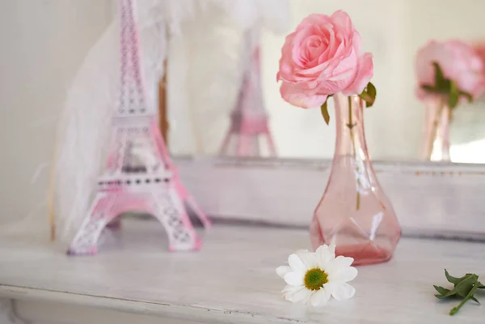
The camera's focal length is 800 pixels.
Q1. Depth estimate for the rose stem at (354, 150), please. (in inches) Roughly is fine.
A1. 25 inches

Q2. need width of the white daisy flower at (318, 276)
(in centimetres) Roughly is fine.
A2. 5 centimetres

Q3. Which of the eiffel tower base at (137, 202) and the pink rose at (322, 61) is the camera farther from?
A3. the eiffel tower base

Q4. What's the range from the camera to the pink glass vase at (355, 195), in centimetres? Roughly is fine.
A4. 63 centimetres

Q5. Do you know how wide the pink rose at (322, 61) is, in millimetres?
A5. 73 millimetres

